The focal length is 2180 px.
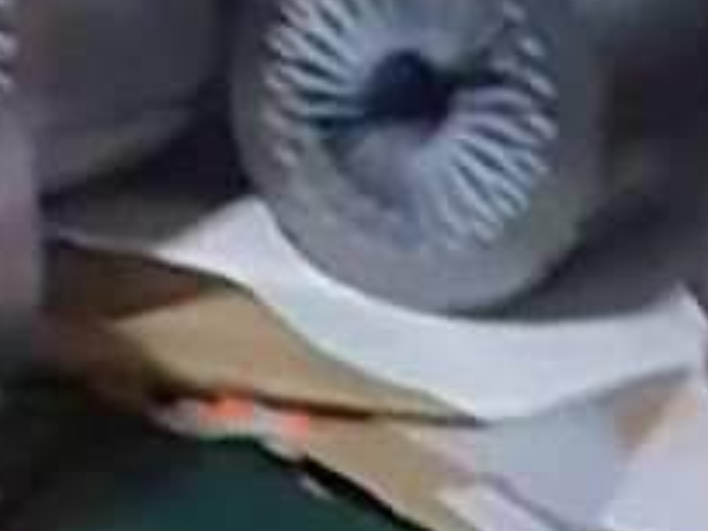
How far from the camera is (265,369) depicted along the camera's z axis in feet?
2.420

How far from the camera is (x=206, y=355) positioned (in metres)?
0.741

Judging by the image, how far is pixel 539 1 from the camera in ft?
2.494

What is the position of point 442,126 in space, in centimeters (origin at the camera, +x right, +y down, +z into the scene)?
(3.2, -5.1, 79.9)

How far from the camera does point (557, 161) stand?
30.68 inches

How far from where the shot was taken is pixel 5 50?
0.760 meters

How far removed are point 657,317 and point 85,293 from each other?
211mm

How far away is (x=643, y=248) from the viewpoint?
80.2 centimetres

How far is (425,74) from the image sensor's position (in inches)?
31.30

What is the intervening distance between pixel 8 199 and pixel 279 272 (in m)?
0.274

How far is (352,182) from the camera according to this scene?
82.5 centimetres

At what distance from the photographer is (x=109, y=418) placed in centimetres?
71.8

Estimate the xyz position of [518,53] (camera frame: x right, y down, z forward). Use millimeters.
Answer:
(57, -74, 767)

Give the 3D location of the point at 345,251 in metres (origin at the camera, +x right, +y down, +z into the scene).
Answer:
(-0.003, -0.005, 0.834)

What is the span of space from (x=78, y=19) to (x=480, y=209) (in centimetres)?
16.1

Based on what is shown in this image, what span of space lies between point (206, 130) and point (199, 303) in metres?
0.117
